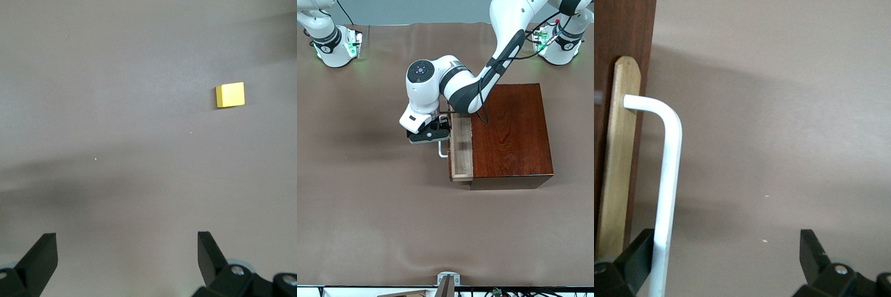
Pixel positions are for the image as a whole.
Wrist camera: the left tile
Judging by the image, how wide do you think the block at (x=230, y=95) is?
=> 6.2 centimeters.
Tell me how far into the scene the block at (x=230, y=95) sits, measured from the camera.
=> 53.0 centimeters.
